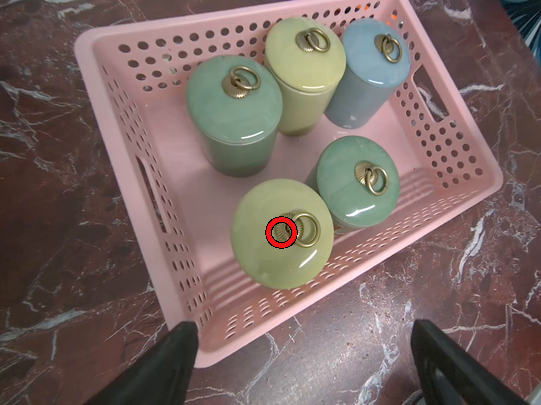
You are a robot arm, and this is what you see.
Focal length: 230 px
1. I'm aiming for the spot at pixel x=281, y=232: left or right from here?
Left
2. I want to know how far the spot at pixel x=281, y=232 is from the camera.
~16.4 cm
